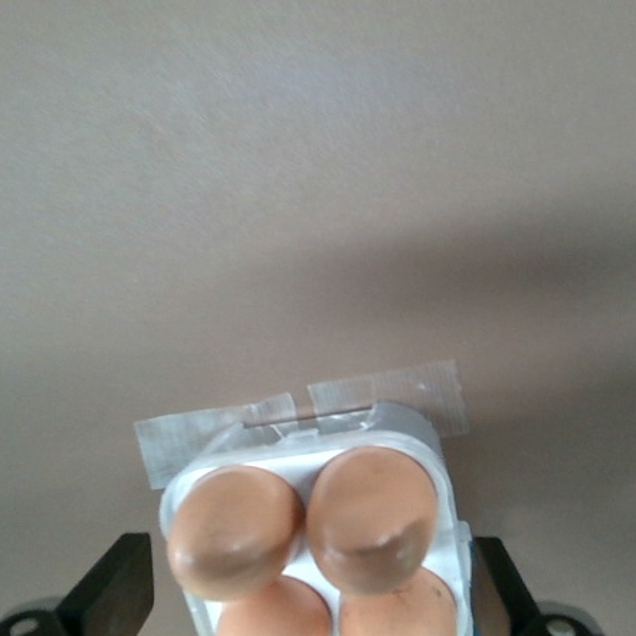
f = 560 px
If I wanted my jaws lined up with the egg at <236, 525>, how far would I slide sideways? left: 2.6cm
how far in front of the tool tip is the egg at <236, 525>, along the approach 1.2cm
